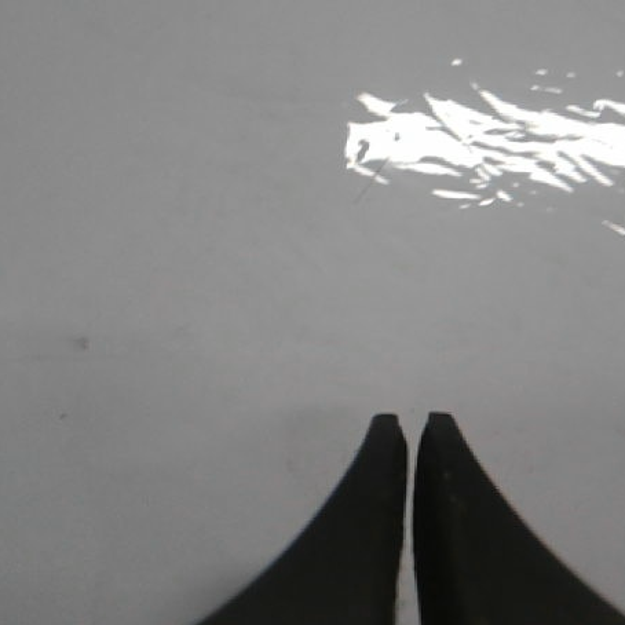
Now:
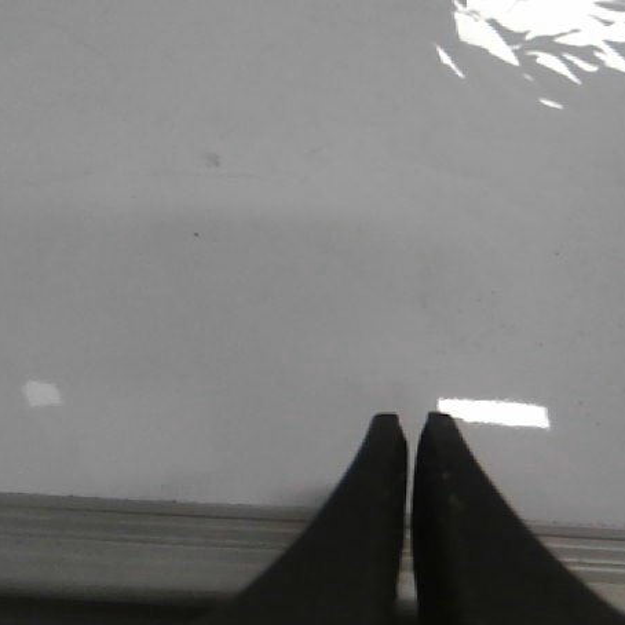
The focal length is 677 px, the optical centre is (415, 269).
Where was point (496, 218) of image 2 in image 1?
[350, 386]
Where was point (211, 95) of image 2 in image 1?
[77, 287]
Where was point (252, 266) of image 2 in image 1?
[115, 449]
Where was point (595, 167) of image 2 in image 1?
[436, 335]
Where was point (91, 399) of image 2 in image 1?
out of view
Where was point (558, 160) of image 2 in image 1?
[404, 330]
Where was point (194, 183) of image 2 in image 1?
[58, 371]
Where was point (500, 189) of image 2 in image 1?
[353, 359]
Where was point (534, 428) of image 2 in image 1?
hidden
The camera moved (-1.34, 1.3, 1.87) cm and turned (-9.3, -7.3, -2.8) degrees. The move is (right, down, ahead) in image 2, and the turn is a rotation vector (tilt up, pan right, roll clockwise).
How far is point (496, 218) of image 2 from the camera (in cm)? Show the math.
Same point in image 1: (350, 386)
Lens distortion: small
Corrected for the turn = (350, 386) rotated by (9.3, 7.3, 2.8) degrees = (434, 273)
Shift in x = 434 − 496 = -62 px
Pixels from centre = 434 − 415 = 19 px
Depth = (focal length × move right − pixels from centre × move ahead) ÷ shift = (677 × (-1.34) − 19 × 1.87) ÷ (-62) = (-907.18 − 35.53) ÷ (-62) = -942.71 ÷ (-62) = 15.2 cm
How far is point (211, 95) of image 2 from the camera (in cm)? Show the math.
Same point in image 1: (77, 287)
Lens distortion: small
Corrected for the turn = (77, 287) rotated by (9.3, 7.3, 2.8) degrees = (178, 165)
Shift in y = 165 − 95 = 70 px
Pixels from centre = 165 − 269 = -104 px
Depth = (focal length × move down − pixels from centre × move ahead) ÷ shift = (677 × 1.3 − (-104) × 1.87) ÷ 70 = (880.1 − (-194.48)) ÷ 70 = 1074.58 ÷ 70 = 15.4 cm
